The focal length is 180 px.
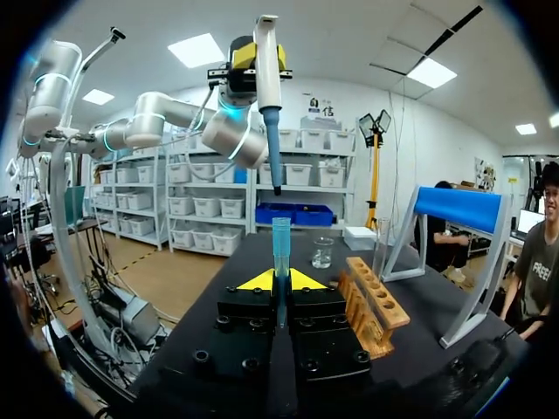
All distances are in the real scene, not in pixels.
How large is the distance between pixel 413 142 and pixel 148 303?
3661mm

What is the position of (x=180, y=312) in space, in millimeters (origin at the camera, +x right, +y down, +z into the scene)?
(-807, 852, 1099)

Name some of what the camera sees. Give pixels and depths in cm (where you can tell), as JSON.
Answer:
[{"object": "glass beaker", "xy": [323, 253]}, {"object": "pipette", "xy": [266, 87], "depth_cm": 15.4}, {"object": "blue bar", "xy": [458, 210]}, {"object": "rack", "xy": [376, 301], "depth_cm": 23.0}]

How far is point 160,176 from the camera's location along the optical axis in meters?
2.21

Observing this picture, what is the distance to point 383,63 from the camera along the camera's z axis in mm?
1581

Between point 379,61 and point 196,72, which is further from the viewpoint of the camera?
point 196,72

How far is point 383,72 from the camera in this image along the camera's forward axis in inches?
70.69

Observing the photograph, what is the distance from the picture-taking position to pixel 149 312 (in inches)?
28.31

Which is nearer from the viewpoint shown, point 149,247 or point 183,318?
point 183,318

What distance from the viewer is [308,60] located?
1857 millimetres

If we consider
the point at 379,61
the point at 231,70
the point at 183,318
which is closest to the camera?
the point at 231,70

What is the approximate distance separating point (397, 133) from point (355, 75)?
1.10 meters

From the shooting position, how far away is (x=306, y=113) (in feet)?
7.76

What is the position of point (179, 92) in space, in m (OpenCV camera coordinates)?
(-1.831, -1.990, 2.433)

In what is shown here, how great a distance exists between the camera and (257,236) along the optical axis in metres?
0.84

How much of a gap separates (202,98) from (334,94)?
207.7cm

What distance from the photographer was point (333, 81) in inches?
89.88

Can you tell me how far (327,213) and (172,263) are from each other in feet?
6.34
